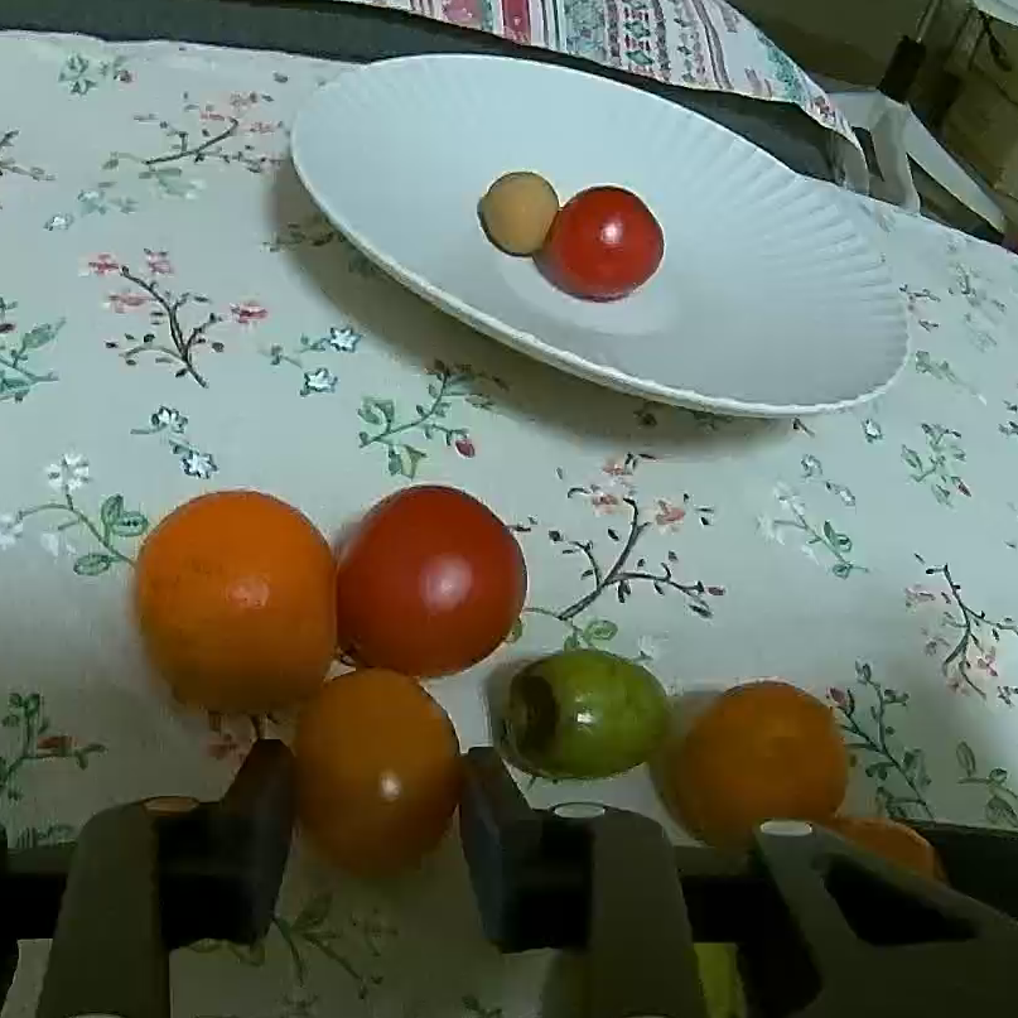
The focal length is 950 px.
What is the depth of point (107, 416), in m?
0.227
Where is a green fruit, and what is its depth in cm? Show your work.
Position in the image: (584, 713)
Edge pixels: (577, 648), (583, 779)
Span in pixels = √((583 − 577)² + (779 − 648)²) = 131 px
True span ≈ 2.6 cm
Depth = focal length × true span / span in pixels = 950 × 2.6 / 131 = 18.9 cm
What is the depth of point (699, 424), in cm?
27.5
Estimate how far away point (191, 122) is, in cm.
32.9
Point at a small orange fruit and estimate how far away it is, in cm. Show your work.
Position in the image: (377, 770)
Edge pixels: (367, 669), (390, 876)
Span in pixels = √((390 − 367)² + (876 − 669)²) = 208 px
True span ≈ 3.5 cm
Depth = focal length × true span / span in pixels = 950 × 3.5 / 208 = 16.0 cm
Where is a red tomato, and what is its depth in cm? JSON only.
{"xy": [604, 241], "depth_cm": 28.6}
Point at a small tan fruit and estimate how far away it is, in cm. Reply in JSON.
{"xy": [519, 212], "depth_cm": 29.9}
